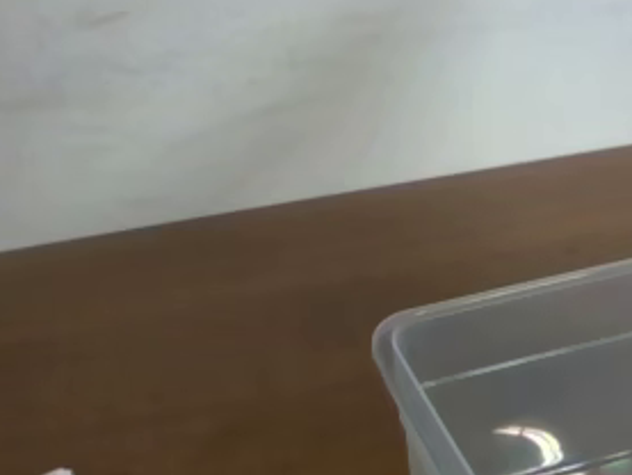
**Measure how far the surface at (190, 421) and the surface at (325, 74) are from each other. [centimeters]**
31.3 cm

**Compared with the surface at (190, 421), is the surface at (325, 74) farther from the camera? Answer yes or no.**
yes

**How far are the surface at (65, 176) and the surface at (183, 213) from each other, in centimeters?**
9.8 cm

